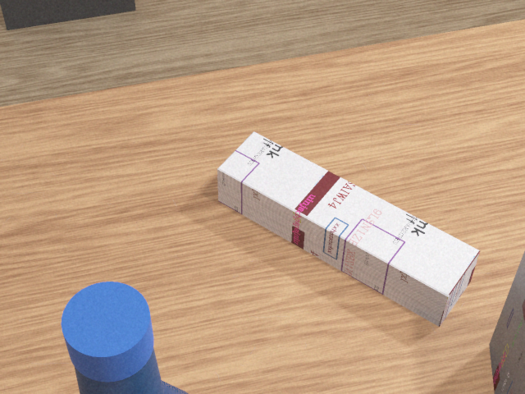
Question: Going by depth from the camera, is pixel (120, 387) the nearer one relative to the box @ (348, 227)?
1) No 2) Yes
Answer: 2) Yes

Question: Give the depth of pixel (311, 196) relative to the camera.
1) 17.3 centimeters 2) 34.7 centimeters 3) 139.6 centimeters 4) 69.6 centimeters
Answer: 4) 69.6 centimeters

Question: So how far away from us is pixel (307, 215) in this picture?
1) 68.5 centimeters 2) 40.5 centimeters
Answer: 1) 68.5 centimeters

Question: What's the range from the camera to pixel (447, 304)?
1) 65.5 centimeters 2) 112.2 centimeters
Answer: 1) 65.5 centimeters

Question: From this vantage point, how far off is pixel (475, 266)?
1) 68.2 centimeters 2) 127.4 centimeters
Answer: 1) 68.2 centimeters

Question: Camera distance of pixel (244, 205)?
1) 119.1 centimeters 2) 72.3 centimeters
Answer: 2) 72.3 centimeters

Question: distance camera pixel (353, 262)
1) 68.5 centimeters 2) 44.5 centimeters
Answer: 1) 68.5 centimeters

